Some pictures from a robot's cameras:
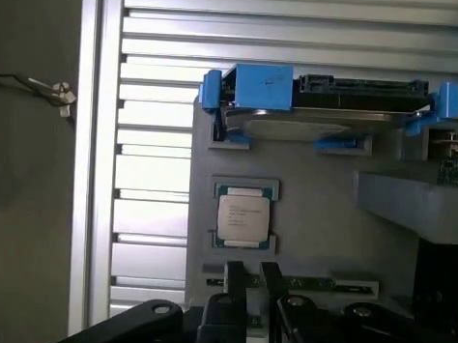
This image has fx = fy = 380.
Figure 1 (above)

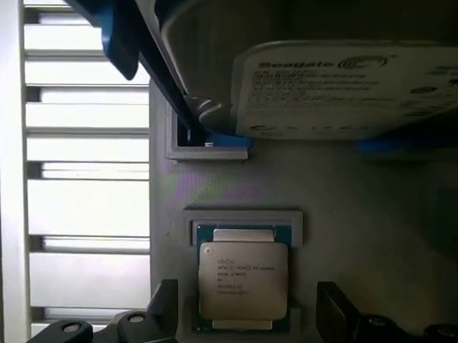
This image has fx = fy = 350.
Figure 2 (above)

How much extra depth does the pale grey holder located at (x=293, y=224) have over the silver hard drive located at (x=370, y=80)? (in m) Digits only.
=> 0.092
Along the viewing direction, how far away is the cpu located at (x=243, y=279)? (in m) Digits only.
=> 0.162
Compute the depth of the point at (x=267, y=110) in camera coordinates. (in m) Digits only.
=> 0.100
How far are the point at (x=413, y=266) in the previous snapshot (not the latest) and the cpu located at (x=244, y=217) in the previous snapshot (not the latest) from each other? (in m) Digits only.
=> 0.152
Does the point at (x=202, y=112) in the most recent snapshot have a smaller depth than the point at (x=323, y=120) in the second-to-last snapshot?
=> yes
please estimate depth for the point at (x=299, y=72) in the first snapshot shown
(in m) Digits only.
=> 0.332
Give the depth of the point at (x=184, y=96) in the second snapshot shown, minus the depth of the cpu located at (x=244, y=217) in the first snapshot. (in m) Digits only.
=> -0.221
